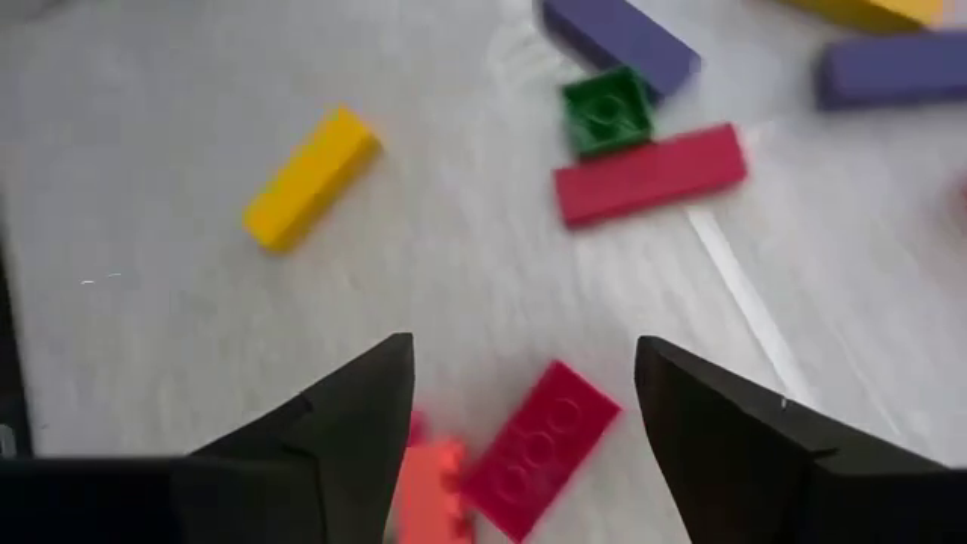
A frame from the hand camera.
In terms of horizontal position, is the gripper to the right of the red long block at [689, 165]?
no

State whether the small green block at [606, 103] appears to the left or right of the gripper in the photo.
right

how far and which way, in camera directions (left/right, up/down, forward/back), is the red long block at [689, 165] from the small red block at [555, 428]? I need it in centimetres. Positive means right and down and forward.
(+5.6, -10.2, +1.2)

Does the small red block at [555, 428] need to move down or up in the image so that it reaches the small green block at [606, 103]?
up

